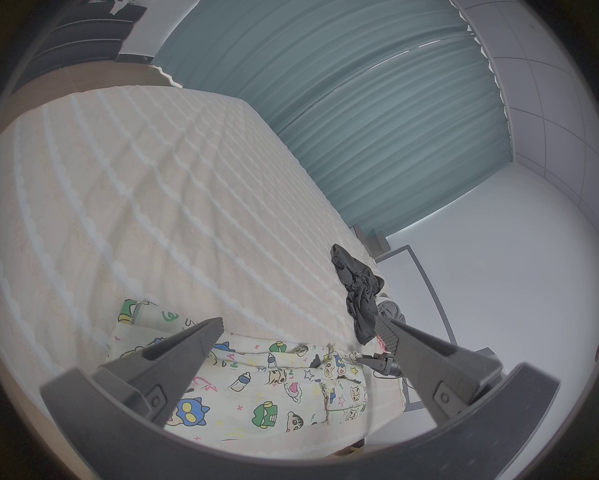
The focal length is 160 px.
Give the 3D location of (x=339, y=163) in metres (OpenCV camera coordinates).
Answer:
(0.385, -0.722, 1.412)

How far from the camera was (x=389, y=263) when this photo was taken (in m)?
1.616

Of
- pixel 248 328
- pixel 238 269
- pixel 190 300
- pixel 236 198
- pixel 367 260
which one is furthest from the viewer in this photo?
pixel 367 260

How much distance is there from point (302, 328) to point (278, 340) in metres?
0.087

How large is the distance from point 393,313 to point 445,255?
0.980m

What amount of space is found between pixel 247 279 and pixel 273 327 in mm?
109

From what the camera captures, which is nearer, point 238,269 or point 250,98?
point 238,269

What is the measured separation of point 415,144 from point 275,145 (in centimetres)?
132.7

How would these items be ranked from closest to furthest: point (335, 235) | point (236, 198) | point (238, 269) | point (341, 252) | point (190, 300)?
point (190, 300) < point (238, 269) < point (236, 198) < point (341, 252) < point (335, 235)

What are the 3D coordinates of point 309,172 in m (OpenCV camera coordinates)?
(0.103, -0.652, 1.496)

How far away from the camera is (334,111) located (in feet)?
3.696

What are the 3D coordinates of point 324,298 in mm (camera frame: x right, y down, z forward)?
(84, 192, 512)

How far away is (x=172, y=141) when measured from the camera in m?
0.276

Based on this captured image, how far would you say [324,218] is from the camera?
957 mm

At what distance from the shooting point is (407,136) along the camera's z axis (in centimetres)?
115.3

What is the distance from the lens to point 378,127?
3.788 ft

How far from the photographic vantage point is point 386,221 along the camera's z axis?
5.831 ft

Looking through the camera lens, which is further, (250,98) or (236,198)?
(250,98)

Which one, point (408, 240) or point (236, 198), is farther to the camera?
point (408, 240)

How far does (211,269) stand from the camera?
0.826ft

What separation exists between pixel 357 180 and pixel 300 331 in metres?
1.521

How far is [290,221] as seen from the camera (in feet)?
1.919

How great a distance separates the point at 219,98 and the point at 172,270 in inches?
34.32
